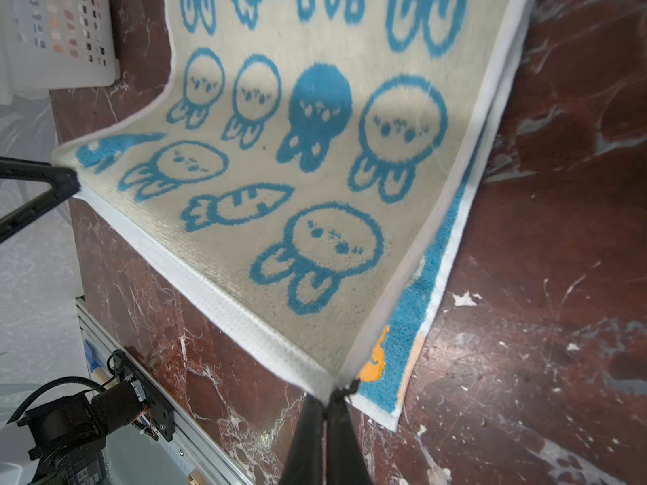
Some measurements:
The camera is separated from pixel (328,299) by 11 cm.
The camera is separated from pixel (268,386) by 28 cm.
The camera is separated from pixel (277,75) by 19 cm.
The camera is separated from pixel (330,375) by 9 cm.
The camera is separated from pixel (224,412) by 35 cm.
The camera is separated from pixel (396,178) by 15 cm.
